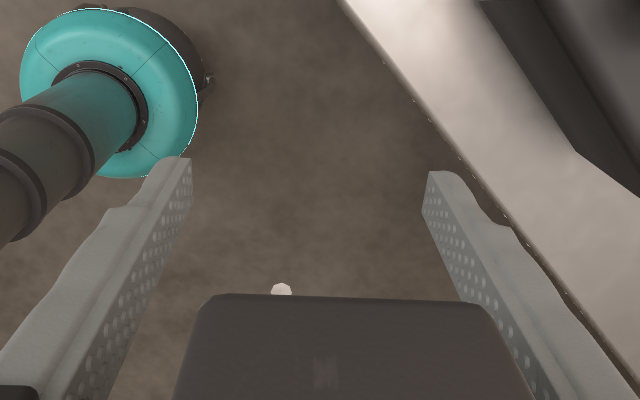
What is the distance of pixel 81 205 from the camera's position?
1521mm

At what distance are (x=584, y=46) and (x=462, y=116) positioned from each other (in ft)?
0.683

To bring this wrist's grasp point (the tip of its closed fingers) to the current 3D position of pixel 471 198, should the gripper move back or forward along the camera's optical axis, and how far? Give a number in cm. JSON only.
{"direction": "back", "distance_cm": 1.9}

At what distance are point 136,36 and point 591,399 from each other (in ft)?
3.308

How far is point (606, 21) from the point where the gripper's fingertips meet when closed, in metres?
0.274

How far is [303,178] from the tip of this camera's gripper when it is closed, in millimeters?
1336

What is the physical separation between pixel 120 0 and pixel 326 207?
0.823m

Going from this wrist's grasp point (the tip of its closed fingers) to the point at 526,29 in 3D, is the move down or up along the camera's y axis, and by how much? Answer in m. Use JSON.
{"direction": "up", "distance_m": 0.133}

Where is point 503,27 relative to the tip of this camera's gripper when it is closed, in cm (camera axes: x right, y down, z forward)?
(17.4, -15.6, 28.0)

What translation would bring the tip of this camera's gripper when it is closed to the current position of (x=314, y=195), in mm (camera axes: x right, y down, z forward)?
(-14, -9, 1362)

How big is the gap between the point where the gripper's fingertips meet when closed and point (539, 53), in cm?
32.3

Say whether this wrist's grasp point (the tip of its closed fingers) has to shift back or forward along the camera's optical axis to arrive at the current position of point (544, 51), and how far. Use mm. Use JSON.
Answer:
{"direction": "forward", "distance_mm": 219}

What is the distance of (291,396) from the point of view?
0.127 ft

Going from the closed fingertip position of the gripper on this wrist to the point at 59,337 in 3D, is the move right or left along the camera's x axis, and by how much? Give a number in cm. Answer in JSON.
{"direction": "left", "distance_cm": 4.2}

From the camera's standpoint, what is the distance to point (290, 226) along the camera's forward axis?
158.1 centimetres

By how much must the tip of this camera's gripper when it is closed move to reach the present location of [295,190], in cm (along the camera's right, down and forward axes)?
(-7.4, -2.5, 135.2)

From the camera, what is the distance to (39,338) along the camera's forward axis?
84mm

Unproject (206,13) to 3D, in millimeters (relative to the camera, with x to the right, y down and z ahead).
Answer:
(-300, -494, 1272)

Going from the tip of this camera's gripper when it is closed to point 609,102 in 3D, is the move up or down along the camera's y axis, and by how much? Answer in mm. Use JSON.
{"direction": "up", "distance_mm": 67}

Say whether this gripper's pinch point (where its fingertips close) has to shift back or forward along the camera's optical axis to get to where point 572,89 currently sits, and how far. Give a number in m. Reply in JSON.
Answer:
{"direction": "forward", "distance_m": 0.223}
